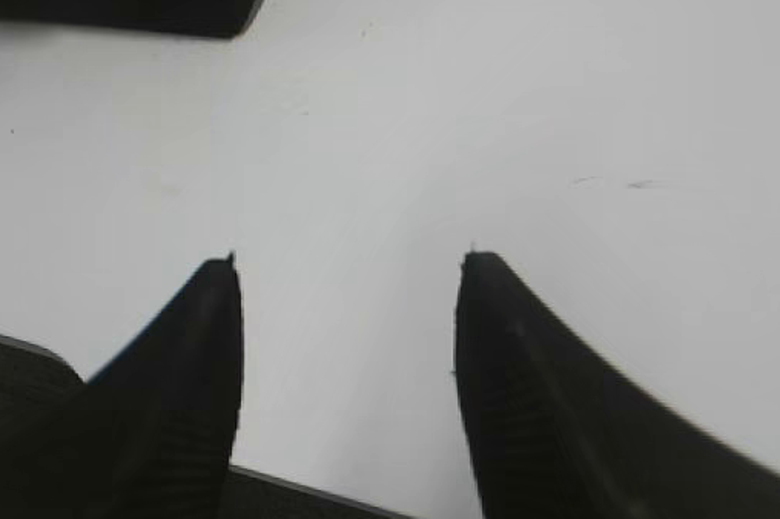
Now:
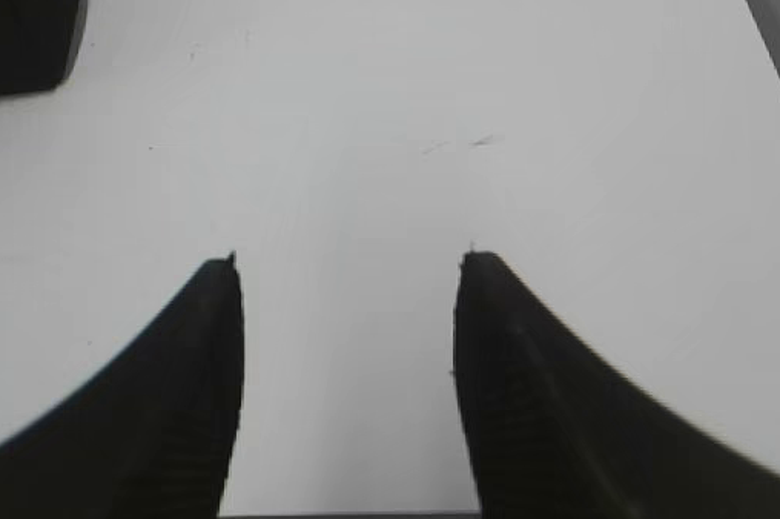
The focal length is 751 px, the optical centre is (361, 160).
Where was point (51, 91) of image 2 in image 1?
[229, 40]
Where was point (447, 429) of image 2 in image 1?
hidden
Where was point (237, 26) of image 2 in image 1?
[413, 14]
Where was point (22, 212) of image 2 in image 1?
[180, 147]
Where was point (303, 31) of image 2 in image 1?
[477, 31]
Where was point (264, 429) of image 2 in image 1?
[358, 411]
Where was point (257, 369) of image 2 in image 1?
[363, 352]
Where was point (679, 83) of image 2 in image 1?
out of view
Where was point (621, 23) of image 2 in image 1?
out of view
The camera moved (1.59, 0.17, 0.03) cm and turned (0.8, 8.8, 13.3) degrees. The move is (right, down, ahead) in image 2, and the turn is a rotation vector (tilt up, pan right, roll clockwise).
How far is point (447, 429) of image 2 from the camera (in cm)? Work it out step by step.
Same point in image 1: hidden, so can't triangulate
Depth ≈ 31.7 cm
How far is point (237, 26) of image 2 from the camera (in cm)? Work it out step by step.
Same point in image 1: (413, 14)
Lens distortion: small
Corrected for the turn = (413, 14) rotated by (-0.8, -8.8, -13.3) degrees = (265, 29)
Parallax in x = 265 − 237 = 28 px
Pixels from centre = 265 − 361 = -96 px
Depth = (focal length × move right − pixels from centre × move ahead) ÷ parallax = (751 × 1.59 − (-96) × 0.03) ÷ 28 = (1194.09 − (-2.88)) ÷ 28 = 1196.97 ÷ 28 = 42.7 cm
